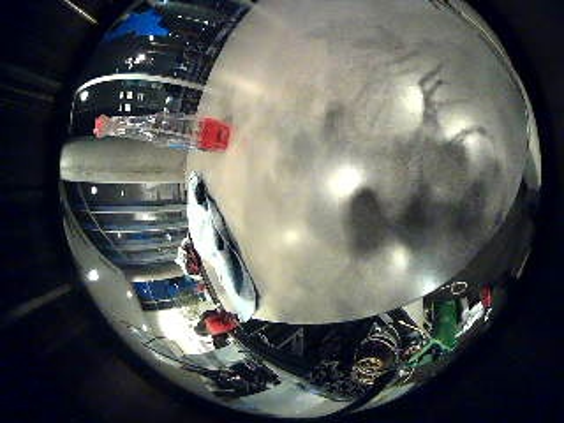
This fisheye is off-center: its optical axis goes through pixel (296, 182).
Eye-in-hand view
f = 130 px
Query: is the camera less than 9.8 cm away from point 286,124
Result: Nope
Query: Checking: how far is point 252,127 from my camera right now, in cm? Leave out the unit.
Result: 16.7
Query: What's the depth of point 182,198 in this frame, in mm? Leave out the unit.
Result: 2682
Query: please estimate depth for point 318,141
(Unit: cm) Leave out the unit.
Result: 10.1
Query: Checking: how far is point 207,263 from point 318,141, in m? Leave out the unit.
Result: 0.691
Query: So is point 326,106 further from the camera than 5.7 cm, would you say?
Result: Yep
